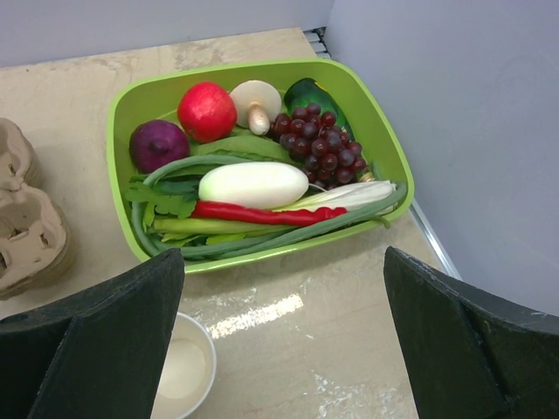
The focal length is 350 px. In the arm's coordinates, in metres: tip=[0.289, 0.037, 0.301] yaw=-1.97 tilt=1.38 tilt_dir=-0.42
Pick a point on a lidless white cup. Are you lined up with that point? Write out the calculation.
Lidless white cup: at (187, 379)
Where the gripper would land if lowered vertically: (258, 348)
Gap right in the image ≈ -0.076 m
Gap up in the image ≈ -0.034 m
Image right, in the arm's axes = (cos(yaw), sin(yaw)) = (cos(-1.97), sin(-1.97)) = (-0.389, -0.921)
Image up, in the arm's axes = (-sin(yaw), cos(yaw)) = (0.921, -0.389)
Move = gap right × image right + gap up × image up = -0.076 × (-0.389, -0.921) + (-0.034) × (0.921, -0.389) = (-0.002, 0.083) m
Target = tip + move = (0.289, 0.037) + (-0.002, 0.083) = (0.287, 0.120) m
Distance to move = √((-0.002)² + 0.083²) = 0.083 m
Lined up (within 0.02 m)? 0.083 ≥ 0.02, so no
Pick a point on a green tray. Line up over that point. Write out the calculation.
Green tray: at (152, 98)
Where the gripper would land if lowered vertically: (258, 348)
Gap right in the image ≈ -0.158 m
Gap up in the image ≈ 0.306 m
Image right, in the arm's axes = (cos(yaw), sin(yaw)) = (cos(-1.97), sin(-1.97)) = (-0.389, -0.921)
Image up, in the arm's axes = (-sin(yaw), cos(yaw)) = (0.921, -0.389)
Move = gap right × image right + gap up × image up = -0.158 × (-0.389, -0.921) + 0.306 × (0.921, -0.389) = (0.343, 0.026) m
Target = tip + move = (0.289, 0.037) + (0.343, 0.026) = (0.632, 0.063) m
Distance to move = √(0.343² + 0.026²) = 0.344 m
Lined up before moving (within 0.02 m)? 0.344 ≥ 0.02, so no
